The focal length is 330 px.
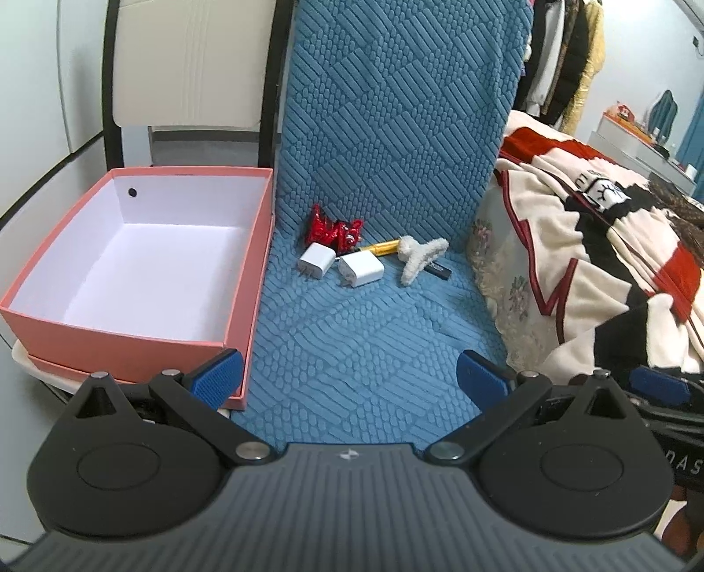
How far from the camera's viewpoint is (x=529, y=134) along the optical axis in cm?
57.0

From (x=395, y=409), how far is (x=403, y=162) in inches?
14.61

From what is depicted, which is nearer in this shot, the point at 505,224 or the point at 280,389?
the point at 280,389

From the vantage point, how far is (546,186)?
1.538 feet

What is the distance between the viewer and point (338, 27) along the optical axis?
371 millimetres

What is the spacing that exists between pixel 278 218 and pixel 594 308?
0.486 m

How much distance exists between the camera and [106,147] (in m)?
0.456

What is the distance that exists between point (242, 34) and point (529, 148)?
1.812 feet

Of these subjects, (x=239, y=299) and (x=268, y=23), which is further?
(x=268, y=23)

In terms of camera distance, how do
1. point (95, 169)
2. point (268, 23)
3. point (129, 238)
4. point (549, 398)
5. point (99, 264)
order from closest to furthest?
point (549, 398) < point (268, 23) < point (99, 264) < point (129, 238) < point (95, 169)

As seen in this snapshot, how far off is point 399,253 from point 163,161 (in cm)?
167.3

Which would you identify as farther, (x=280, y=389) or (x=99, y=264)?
(x=99, y=264)

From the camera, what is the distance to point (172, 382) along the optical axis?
3.32 inches

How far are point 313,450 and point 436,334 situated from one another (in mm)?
415

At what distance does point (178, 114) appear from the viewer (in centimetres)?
44.8

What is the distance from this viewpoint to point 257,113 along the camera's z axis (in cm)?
45.6

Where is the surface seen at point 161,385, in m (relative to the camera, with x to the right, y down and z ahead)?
(-0.055, 0.032, 0.081)

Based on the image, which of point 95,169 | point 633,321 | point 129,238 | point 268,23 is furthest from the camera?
point 95,169

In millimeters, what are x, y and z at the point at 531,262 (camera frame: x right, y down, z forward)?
(244, -18, 401)

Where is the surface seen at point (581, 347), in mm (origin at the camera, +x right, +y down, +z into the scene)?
(250, 78, 288)

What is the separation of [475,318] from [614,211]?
31.3 cm

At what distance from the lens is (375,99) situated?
442mm

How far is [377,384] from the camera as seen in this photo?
1.235 feet
